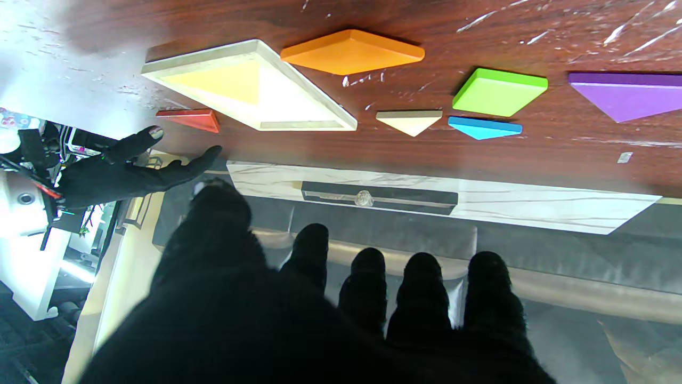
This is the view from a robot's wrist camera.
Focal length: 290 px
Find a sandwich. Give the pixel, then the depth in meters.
not in the image
Find the green square. Give the pixel, then the depth in meters.
column 498, row 91, 0.204m
